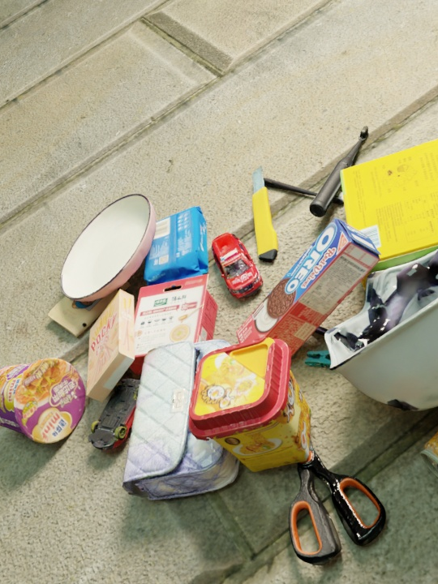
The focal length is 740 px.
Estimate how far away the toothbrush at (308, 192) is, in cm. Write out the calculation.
Opposite edges: (264, 185), (340, 194)
Actual span across the line of sight: about 11.9 cm
Span in pixels = sqrt((340 - 264)^2 + (194 - 185)^2) = 77 px
Depth = focal length * actual span / span in pixels = 740 * 11.9 / 77 = 114.4 cm
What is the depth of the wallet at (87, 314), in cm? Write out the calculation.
Opposite edges: (113, 292), (77, 337)
Actual span across the line of sight: about 9.0 cm
Span in pixels = sqrt((113 - 77)^2 + (337 - 292)^2) = 58 px
Depth = focal length * actual span / span in pixels = 740 * 9.0 / 58 = 114.8 cm
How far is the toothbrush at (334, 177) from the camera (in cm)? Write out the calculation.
Opposite edges: (368, 129), (311, 214)
Actual span across the line of sight: about 15.5 cm
Span in pixels = sqrt((368 - 311)^2 + (214 - 129)^2) = 102 px
Depth = focal length * actual span / span in pixels = 740 * 15.5 / 102 = 112.5 cm
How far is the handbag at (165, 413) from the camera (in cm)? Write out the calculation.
Opposite edges: (183, 341), (183, 497)
Actual span across the line of sight: about 19.0 cm
Span in pixels = 497 - 341 = 156 px
Depth = focal length * actual span / span in pixels = 740 * 19.0 / 156 = 90.1 cm
